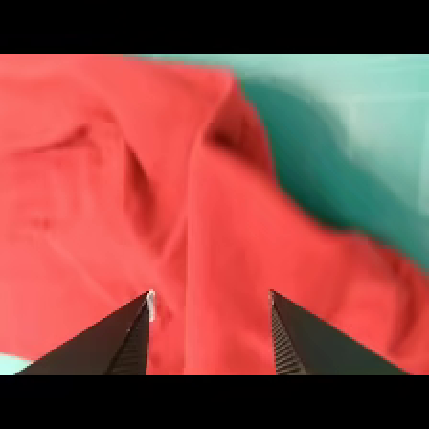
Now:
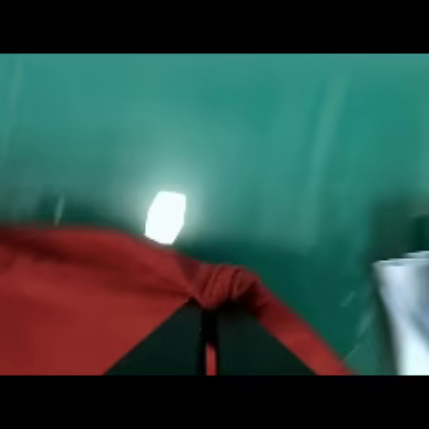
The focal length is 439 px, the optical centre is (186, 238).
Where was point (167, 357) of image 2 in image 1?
on the gripper
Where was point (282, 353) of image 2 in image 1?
on the gripper
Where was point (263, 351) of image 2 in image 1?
on the gripper
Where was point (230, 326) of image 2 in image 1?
on the gripper
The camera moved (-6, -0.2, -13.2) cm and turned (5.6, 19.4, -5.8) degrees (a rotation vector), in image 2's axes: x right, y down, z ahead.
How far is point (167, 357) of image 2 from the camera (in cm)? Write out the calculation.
Match in image 1: it moves with the camera, so can't triangulate
Estimated depth ~ 11.2 cm
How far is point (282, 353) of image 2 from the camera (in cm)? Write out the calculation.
Match in image 1: it moves with the camera, so can't triangulate
Estimated depth ~ 11.7 cm
